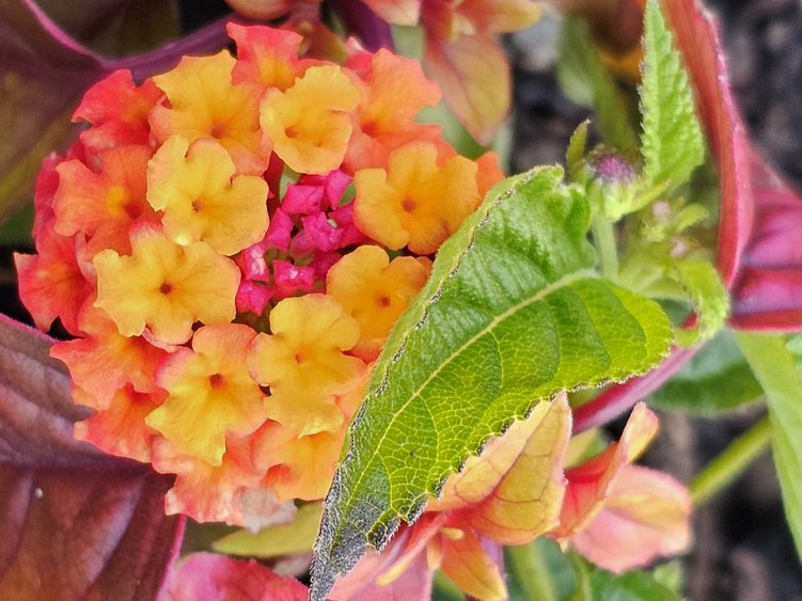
Width of the yellow lantana floret near (209,393) please.
0.008 meters
Say the depth of the pink veined leaf near (17,496).
a: 0.092 meters
b: 0.155 meters
b
Determine the distance from the green serrated leaf near (481,356) to the yellow lantana floret near (209,393).
a: 0.085 meters
b: 0.021 meters
c: 0.043 meters
b
